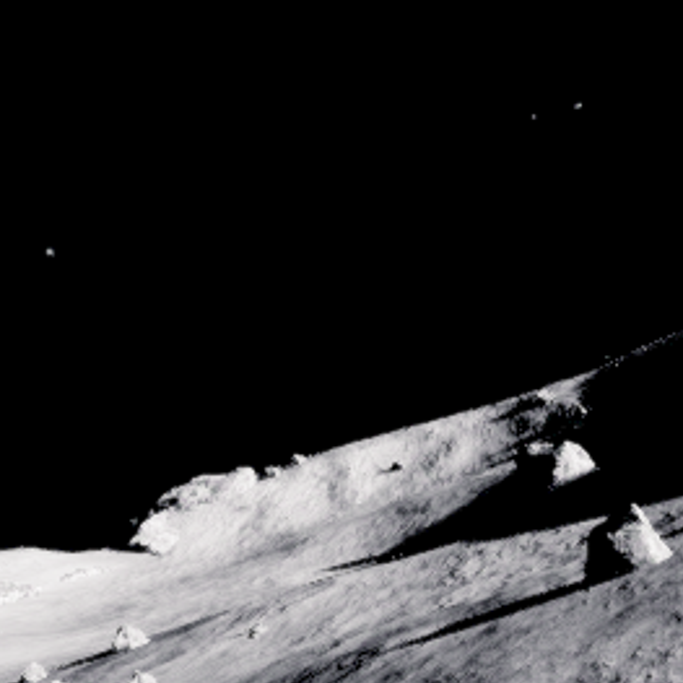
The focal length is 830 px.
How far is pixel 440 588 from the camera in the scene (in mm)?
30816

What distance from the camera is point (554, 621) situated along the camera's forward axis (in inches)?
507

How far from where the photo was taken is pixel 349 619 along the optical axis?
30.2m

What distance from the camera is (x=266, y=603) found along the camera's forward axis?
139 feet

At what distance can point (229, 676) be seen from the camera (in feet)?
78.9

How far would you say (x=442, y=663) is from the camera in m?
13.1

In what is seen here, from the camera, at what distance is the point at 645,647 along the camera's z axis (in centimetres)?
899

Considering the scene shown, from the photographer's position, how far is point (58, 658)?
241 feet

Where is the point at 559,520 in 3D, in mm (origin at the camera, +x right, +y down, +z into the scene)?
(10341, 8641, 37273)

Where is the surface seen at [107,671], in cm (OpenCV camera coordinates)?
(-937, 1405, 3584)

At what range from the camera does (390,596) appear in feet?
106
